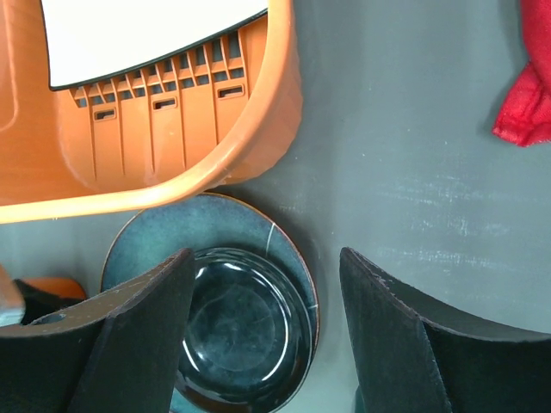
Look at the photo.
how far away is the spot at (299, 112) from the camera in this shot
Around 25.5 centimetres.
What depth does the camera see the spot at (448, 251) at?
Around 27.4 centimetres.
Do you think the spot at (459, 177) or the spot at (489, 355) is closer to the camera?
The spot at (489, 355).
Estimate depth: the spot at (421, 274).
Around 28.0 centimetres.
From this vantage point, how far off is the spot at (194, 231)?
Around 31.3 centimetres.
